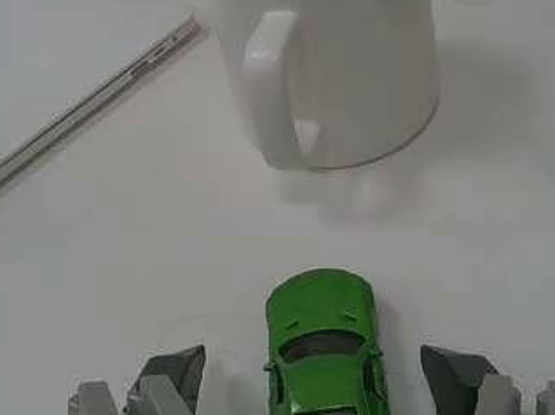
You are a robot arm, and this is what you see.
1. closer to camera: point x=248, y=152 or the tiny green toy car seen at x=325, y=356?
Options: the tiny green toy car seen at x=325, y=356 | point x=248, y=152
the tiny green toy car seen at x=325, y=356
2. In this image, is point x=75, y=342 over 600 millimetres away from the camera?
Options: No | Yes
No
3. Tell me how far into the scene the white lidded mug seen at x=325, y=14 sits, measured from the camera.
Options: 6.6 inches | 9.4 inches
9.4 inches
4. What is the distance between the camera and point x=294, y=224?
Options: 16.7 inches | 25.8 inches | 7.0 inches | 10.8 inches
10.8 inches
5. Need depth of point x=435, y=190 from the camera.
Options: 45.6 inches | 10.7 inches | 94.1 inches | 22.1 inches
10.7 inches
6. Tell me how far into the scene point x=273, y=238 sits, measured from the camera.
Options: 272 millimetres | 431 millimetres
272 millimetres
